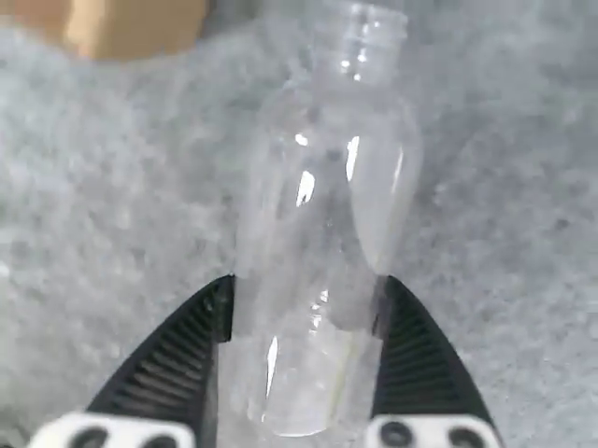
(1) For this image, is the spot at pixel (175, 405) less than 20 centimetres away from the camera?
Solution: yes
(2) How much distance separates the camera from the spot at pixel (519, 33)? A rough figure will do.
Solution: 10 centimetres.
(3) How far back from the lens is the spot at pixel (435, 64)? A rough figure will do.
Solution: Roughly 11 centimetres.
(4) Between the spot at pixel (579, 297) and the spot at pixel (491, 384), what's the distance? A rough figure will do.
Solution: That's roughly 5 centimetres.
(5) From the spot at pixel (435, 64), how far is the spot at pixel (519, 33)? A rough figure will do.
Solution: 2 centimetres
